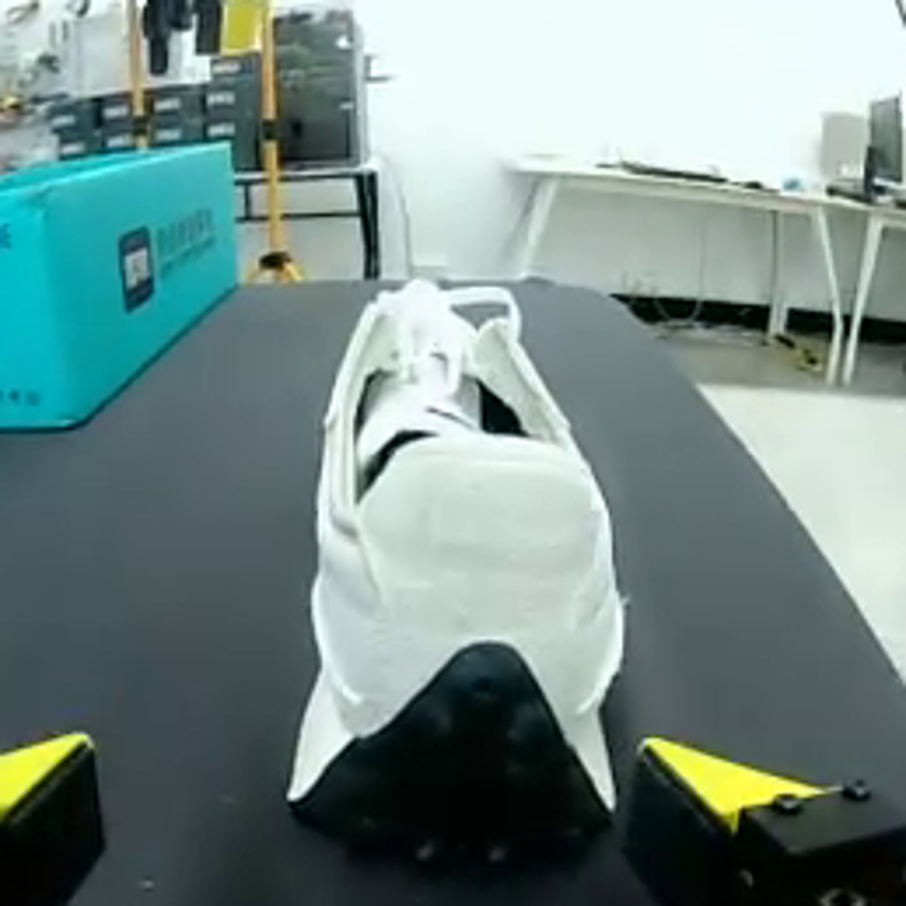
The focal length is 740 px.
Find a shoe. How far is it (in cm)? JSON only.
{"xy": [453, 550], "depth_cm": 14.4}
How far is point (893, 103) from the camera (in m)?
2.03
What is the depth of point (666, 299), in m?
3.24
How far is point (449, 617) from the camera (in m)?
0.15
